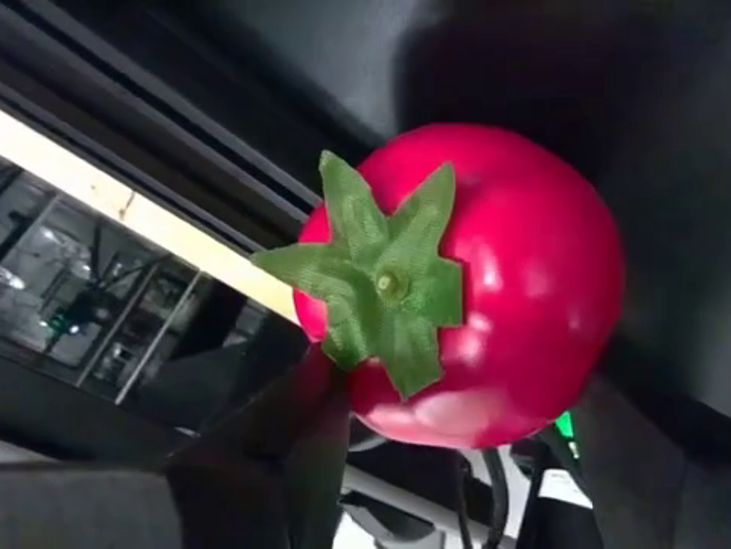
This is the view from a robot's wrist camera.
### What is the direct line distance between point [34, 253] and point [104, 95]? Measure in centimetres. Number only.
234.3

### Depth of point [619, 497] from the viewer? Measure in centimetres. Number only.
7.4

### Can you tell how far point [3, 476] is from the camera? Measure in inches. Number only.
1.5

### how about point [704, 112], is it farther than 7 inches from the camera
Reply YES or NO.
NO

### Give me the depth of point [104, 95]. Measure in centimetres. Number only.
14.2

